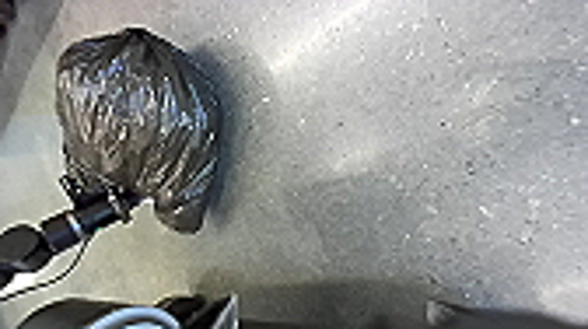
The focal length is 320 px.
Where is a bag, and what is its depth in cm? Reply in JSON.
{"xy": [141, 110], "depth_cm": 45.4}
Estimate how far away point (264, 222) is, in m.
0.562
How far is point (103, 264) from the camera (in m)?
1.010
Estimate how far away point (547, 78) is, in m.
0.306
